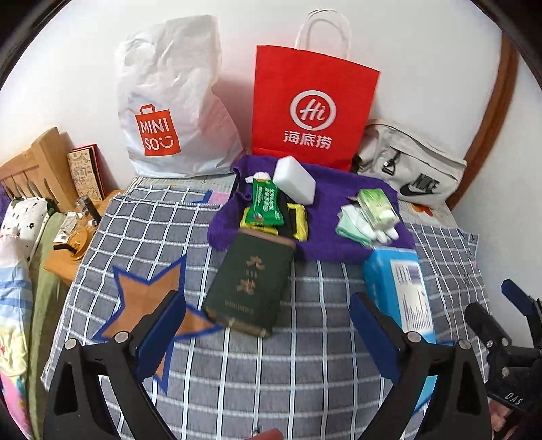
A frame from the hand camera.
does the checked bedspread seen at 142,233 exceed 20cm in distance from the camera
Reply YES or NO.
YES
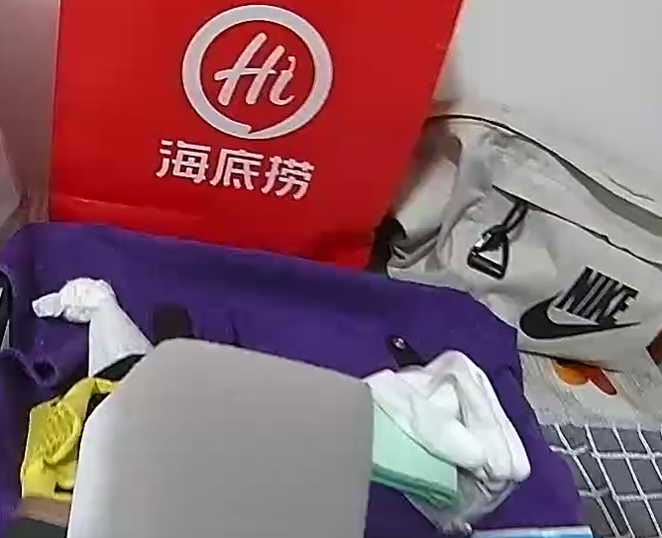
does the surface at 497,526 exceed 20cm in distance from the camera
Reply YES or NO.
YES
